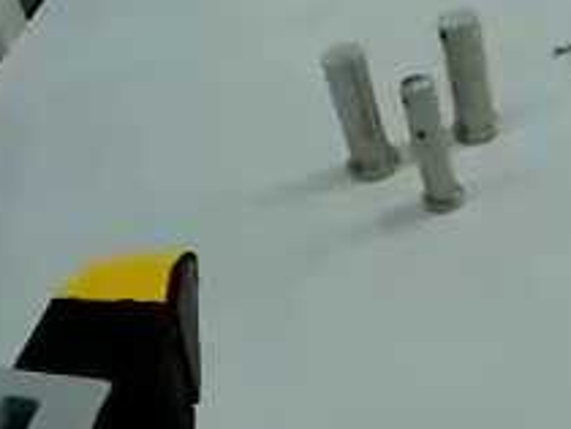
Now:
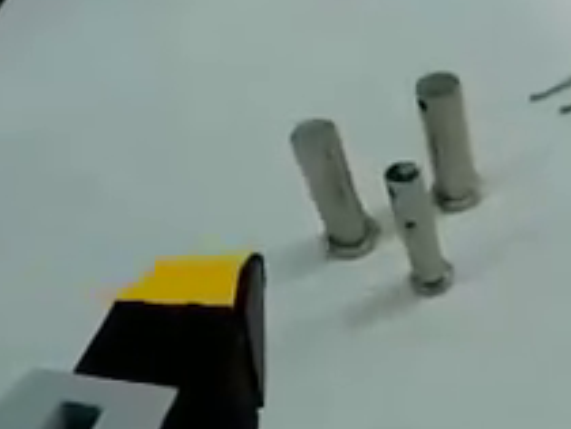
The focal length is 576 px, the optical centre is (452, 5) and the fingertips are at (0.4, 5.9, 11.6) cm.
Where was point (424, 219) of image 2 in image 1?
[437, 139]
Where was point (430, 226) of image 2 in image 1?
[443, 142]
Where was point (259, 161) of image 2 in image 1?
[296, 105]
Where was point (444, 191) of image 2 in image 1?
[463, 126]
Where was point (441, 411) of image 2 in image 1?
[441, 315]
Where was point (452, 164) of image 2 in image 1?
[471, 102]
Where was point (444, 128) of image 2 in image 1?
[464, 67]
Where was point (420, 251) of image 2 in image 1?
[432, 171]
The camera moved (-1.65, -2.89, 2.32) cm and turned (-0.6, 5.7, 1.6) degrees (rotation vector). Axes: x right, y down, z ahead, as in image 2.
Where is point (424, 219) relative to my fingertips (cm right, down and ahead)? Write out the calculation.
In image 1: (437, 139)
Lens distortion: too large to triangulate
Depth by eye ≈ 20.1 cm
Right of the camera ≈ -1.0 cm
Down from the camera ≈ 7.8 cm
From the fingertips = (right, down, depth) - fingertips = (-1.0, 7.8, 20.1) - (0.4, 5.9, 11.6) = (-1.4, 1.9, 8.5) cm
Would the fingertips close on that exact spot? no
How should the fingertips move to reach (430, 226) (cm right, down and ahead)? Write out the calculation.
In image 1: (443, 142)
Lens distortion: too large to triangulate
Depth by eye ≈ 20.4 cm
Right of the camera ≈ -0.8 cm
Down from the camera ≈ 8.3 cm
From the fingertips = (right, down, depth) - fingertips = (-0.8, 8.3, 20.4) - (0.4, 5.9, 11.6) = (-1.2, 2.4, 8.8) cm
Would the fingertips close on that exact spot? no
